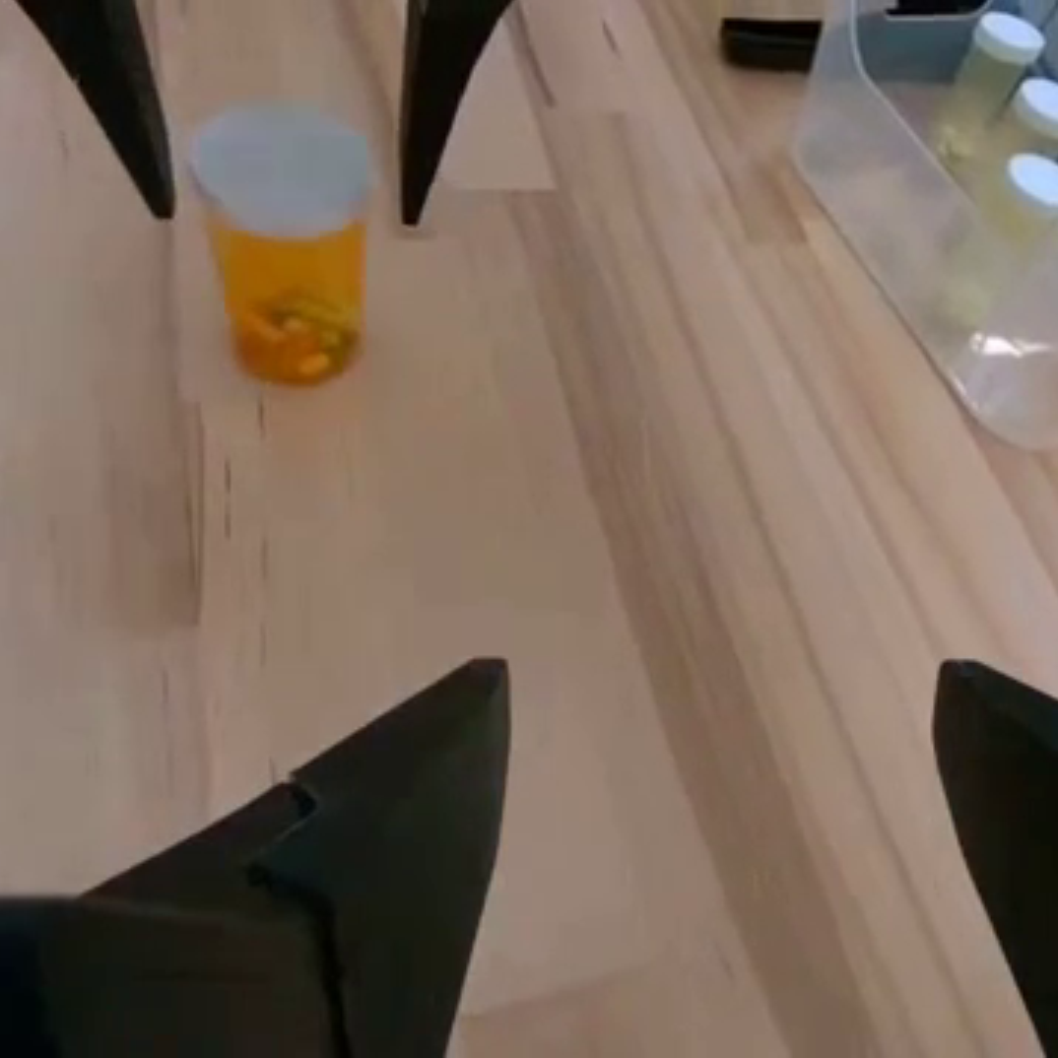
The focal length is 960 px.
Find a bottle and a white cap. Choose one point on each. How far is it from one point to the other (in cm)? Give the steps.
Bottle: at (1009, 42), depth ≈ 37.1 cm
White cap: at (279, 161), depth ≈ 24.2 cm
Gap in the image plane ≈ 25.4 cm
Depth gap = 37.1 - 24.2 = 12.9 cm
Distance = √(gap in the image plane² + depth gap²) = √(25.4² + 12.9²) = 28.5 cm
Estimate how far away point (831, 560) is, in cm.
29.9
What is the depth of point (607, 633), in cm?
26.7
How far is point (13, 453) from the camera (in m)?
0.254
